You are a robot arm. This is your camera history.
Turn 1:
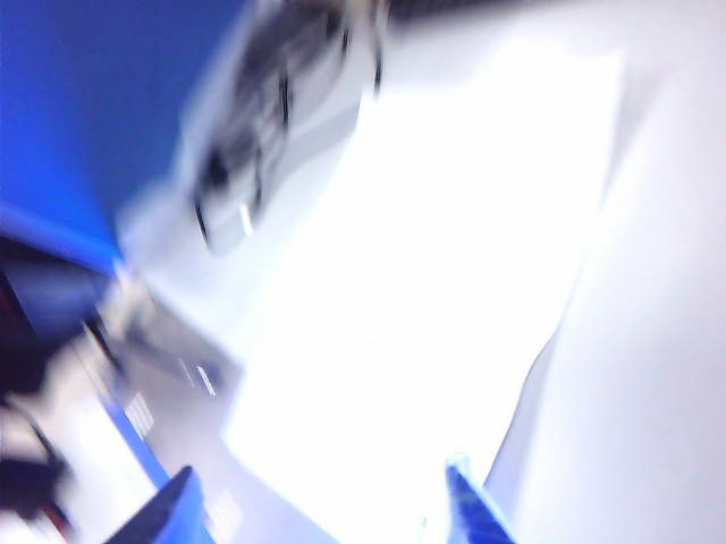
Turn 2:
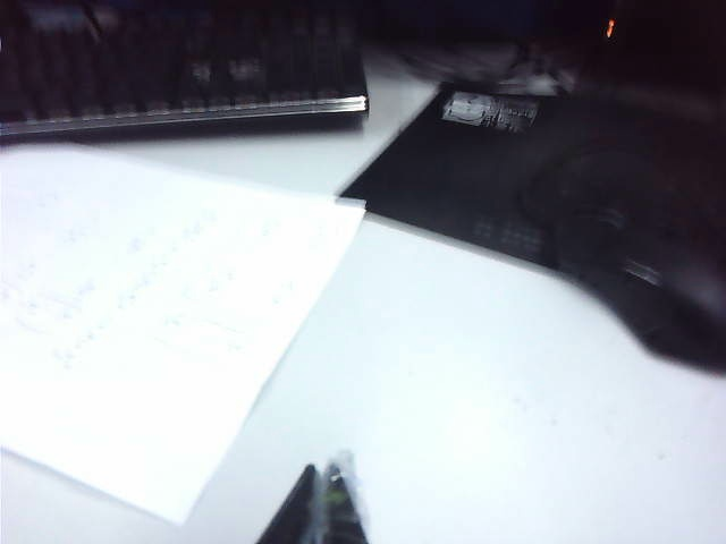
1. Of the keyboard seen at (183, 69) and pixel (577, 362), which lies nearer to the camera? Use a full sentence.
In this photo, of the keyboard seen at (183, 69) and pixel (577, 362), the one closer to the camera is pixel (577, 362).
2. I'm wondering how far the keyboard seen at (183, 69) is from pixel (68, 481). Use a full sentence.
The distance separating pixel (68, 481) and the keyboard seen at (183, 69) is roughly 314mm.
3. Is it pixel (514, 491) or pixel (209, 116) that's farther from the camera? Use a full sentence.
Depth comparison of pixel (514, 491) and pixel (209, 116): the farther is pixel (209, 116).
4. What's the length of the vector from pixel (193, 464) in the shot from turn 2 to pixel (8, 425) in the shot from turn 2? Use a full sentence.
A string stretched from pixel (193, 464) in the shot from turn 2 to pixel (8, 425) in the shot from turn 2 would measure 85mm.
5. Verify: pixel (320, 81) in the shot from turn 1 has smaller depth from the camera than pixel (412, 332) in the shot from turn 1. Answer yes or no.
no
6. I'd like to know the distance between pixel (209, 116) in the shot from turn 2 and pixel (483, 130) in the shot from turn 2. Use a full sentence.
Pixel (209, 116) in the shot from turn 2 and pixel (483, 130) in the shot from turn 2 sit about 210mm from each other.
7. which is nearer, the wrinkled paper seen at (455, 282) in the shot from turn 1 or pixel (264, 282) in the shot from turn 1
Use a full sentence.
Of the wrinkled paper seen at (455, 282) in the shot from turn 1 and pixel (264, 282) in the shot from turn 1, the shallower in depth is the wrinkled paper seen at (455, 282) in the shot from turn 1.
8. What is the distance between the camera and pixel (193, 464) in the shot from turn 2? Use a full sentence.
Pixel (193, 464) in the shot from turn 2 sits 210mm from the camera.
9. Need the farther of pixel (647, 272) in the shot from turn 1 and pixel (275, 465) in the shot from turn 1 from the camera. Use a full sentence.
Between pixel (275, 465) in the shot from turn 1 and pixel (647, 272) in the shot from turn 1, the one that lies farther from the camera is pixel (275, 465) in the shot from turn 1.
